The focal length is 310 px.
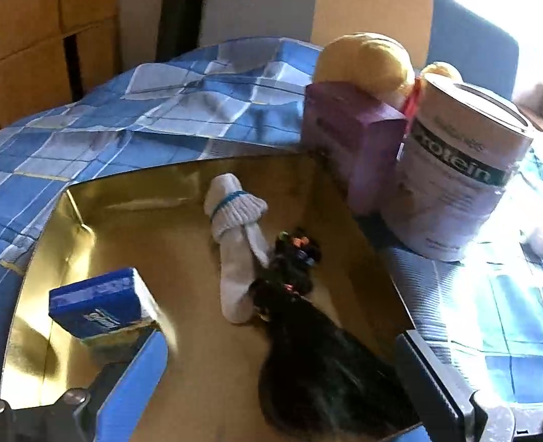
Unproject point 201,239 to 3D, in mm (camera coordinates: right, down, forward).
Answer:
(-68, 18, 296)

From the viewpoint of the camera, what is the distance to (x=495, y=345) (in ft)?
0.716

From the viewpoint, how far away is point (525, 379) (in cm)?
18.8

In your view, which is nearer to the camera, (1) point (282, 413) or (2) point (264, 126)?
(1) point (282, 413)

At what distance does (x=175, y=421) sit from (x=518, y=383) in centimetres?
29.1

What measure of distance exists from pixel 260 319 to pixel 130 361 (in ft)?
0.517

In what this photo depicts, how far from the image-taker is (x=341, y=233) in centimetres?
27.2

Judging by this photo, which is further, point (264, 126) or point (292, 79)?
point (292, 79)

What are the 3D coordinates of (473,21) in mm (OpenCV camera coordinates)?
(672, -697, 728)

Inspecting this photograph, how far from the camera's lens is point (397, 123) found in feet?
0.863

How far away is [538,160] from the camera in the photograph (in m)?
0.497

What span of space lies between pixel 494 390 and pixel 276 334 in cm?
19.5

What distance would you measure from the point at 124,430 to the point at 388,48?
0.337 m

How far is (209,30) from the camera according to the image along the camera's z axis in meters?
0.897

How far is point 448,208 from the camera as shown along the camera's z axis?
260mm

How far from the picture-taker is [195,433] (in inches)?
6.52

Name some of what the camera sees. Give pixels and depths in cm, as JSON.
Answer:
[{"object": "purple box", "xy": [351, 139], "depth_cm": 27.0}, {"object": "rolled white sock", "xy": [234, 240], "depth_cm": 25.2}, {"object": "dark hairpiece", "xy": [318, 372], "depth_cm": 16.7}, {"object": "gold tray", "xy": [44, 256], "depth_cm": 22.7}, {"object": "round tin", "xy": [460, 179], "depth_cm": 23.9}, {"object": "blue rectangular packet", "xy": [103, 309], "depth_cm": 18.2}]

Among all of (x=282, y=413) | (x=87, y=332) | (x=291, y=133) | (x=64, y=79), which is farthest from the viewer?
(x=64, y=79)
